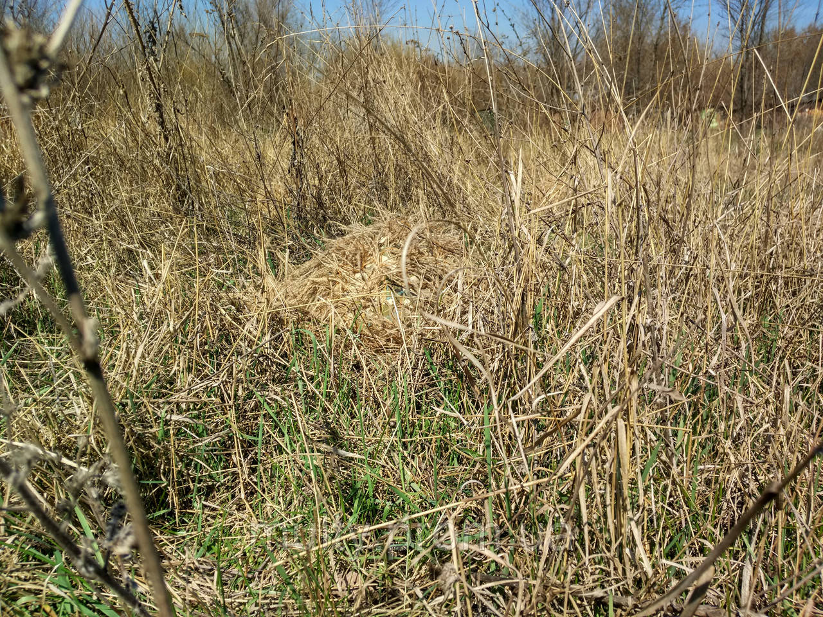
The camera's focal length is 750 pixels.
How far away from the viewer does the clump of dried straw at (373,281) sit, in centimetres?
249.8 cm
